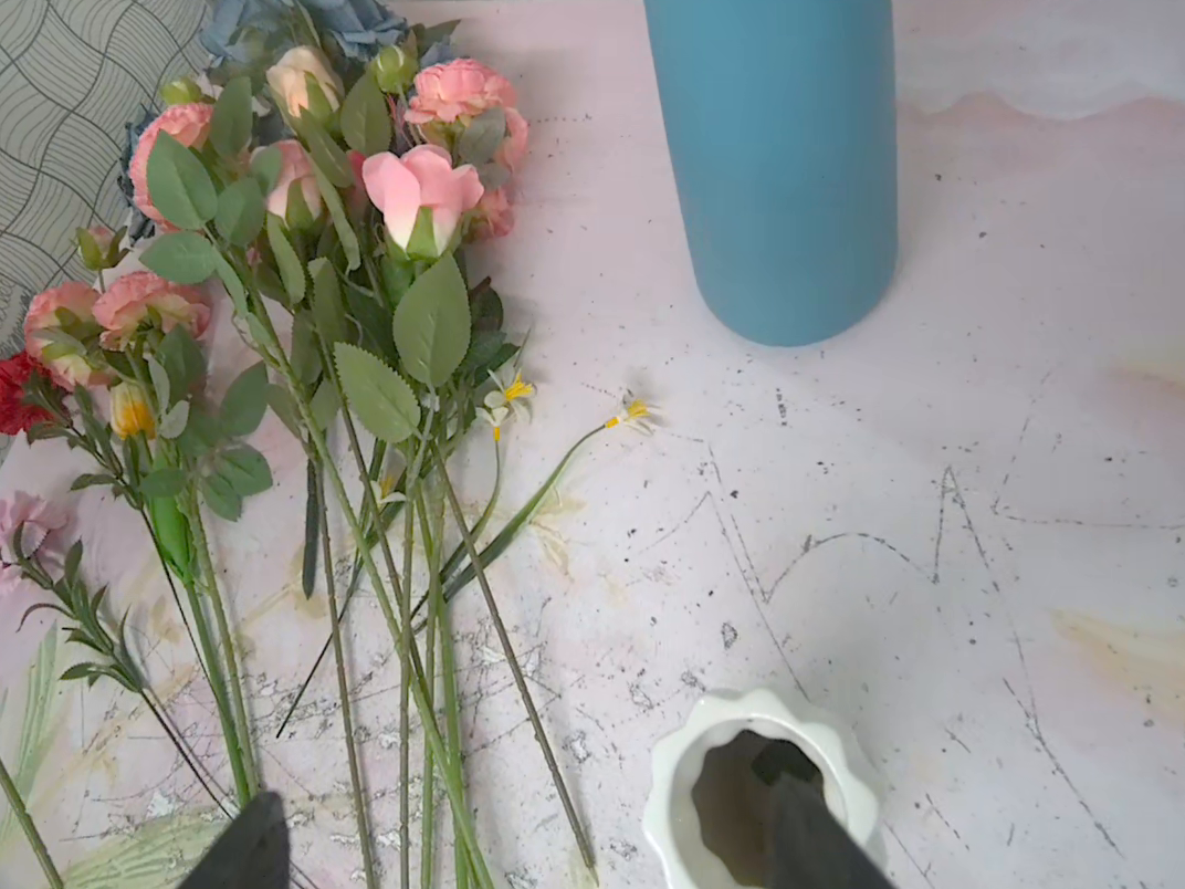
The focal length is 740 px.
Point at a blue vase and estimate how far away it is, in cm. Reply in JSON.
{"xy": [767, 20], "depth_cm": 22.2}
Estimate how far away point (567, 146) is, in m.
0.494
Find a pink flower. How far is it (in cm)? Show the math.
Position in the image: (421, 190)
Edges: (382, 217), (474, 171)
Apparent span = √((474 - 382)² + (217 - 171)²) = 103 px
Physical span ≈ 5.5 cm
Depth = focal length × physical span / apparent span = 740 × 5.5 / 103 = 39.5 cm
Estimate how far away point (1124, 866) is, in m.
0.273
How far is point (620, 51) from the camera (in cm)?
50.6
